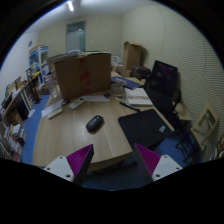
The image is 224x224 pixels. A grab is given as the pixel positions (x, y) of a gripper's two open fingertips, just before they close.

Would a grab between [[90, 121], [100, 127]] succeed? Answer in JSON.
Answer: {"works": true}

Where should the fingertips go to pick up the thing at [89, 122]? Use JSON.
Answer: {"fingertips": [[84, 124], [98, 132]]}

